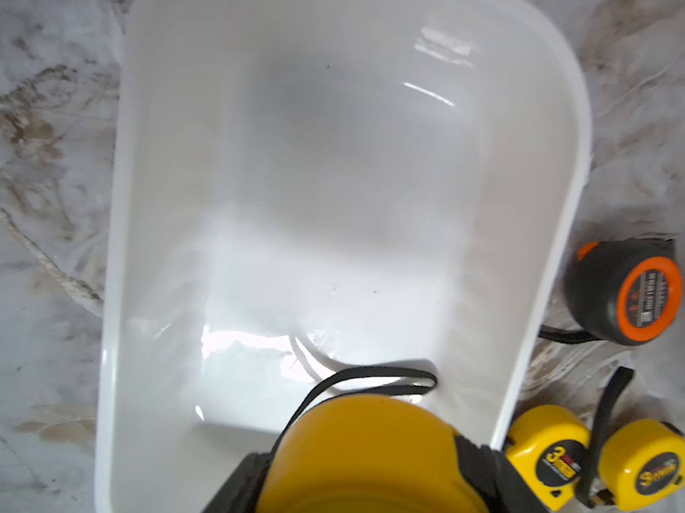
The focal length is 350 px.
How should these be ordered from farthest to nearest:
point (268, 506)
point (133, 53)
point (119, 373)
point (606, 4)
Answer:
point (606, 4) > point (119, 373) > point (133, 53) > point (268, 506)

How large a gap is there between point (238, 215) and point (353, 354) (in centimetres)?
9.5

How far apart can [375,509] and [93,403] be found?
198 mm

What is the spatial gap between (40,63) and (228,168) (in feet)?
0.283

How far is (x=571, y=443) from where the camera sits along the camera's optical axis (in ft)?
0.639

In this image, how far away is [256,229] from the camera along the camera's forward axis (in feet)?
0.610

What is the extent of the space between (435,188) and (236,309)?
0.124 m

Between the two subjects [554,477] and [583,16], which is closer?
[583,16]

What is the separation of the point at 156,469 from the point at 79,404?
6.3cm

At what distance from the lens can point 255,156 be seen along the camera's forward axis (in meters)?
0.180

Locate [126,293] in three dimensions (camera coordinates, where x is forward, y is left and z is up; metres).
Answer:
(0.129, 0.075, -0.013)

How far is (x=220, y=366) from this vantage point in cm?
19.7

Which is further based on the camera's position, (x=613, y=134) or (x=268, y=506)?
(x=613, y=134)

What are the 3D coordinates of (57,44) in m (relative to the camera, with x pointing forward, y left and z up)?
(0.170, 0.124, 0.087)

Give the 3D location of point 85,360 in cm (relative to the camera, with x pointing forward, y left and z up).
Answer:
(19.5, 13.5, -5.2)

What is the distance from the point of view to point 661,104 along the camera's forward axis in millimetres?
189

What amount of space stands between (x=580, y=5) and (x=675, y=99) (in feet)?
0.261

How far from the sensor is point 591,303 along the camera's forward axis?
179mm

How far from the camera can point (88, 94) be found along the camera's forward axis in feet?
0.571

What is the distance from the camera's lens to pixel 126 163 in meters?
0.119

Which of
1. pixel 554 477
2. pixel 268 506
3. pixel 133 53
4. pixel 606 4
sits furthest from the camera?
pixel 554 477

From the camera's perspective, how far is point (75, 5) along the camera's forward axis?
0.168 m

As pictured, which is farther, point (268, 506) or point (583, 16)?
point (583, 16)
